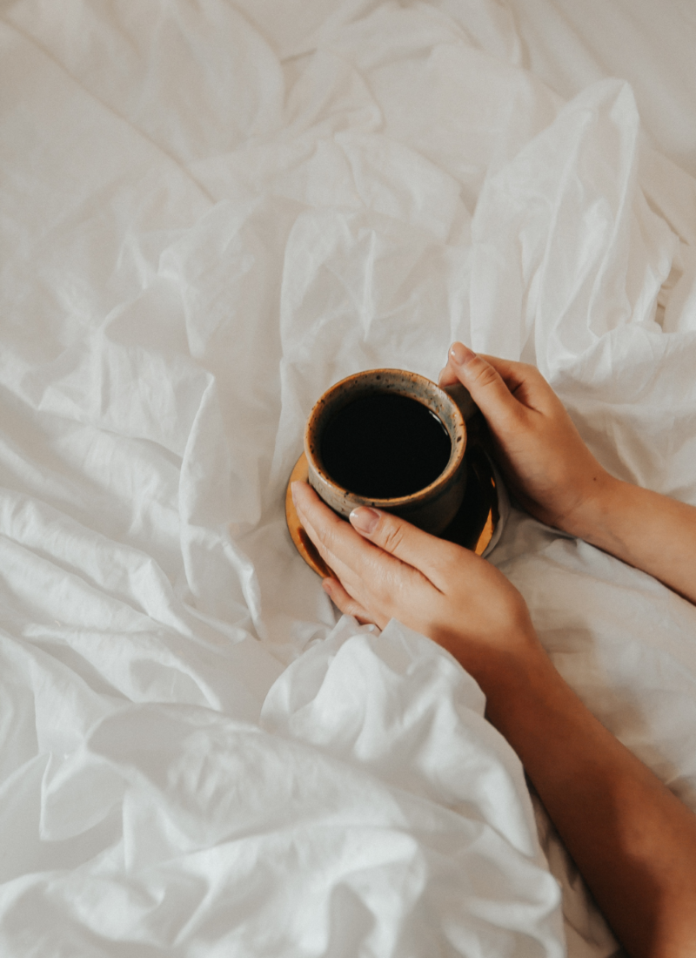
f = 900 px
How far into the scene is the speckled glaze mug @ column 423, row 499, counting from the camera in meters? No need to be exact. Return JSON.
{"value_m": 0.47}
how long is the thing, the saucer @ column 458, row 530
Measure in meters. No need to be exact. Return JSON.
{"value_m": 0.13}
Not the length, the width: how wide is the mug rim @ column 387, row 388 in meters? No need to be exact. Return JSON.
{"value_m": 0.08}
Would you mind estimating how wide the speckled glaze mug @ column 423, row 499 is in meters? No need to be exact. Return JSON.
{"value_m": 0.09}
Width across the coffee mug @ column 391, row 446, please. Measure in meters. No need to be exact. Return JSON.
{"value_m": 0.09}
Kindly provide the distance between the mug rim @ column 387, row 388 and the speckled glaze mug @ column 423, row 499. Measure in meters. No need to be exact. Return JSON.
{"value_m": 0.07}
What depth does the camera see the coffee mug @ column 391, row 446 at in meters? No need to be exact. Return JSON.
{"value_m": 0.50}
